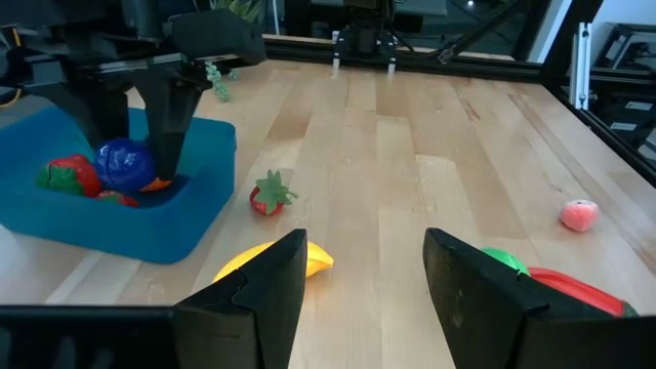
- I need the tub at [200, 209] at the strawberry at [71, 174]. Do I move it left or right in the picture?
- left
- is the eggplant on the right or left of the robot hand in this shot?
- left
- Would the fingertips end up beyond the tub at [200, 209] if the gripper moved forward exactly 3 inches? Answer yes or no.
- no
